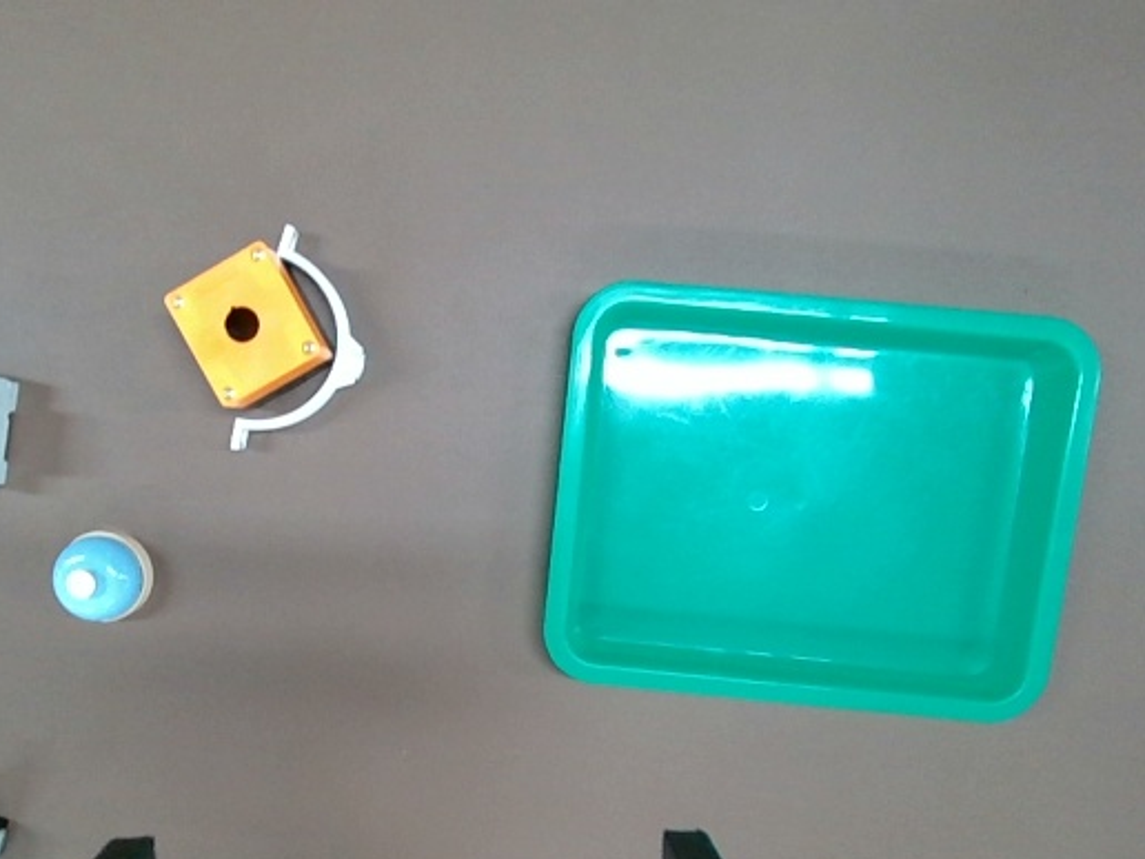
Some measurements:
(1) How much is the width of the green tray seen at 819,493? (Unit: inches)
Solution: 12.9 inches
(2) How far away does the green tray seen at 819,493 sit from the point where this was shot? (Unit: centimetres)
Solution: 57.7 centimetres
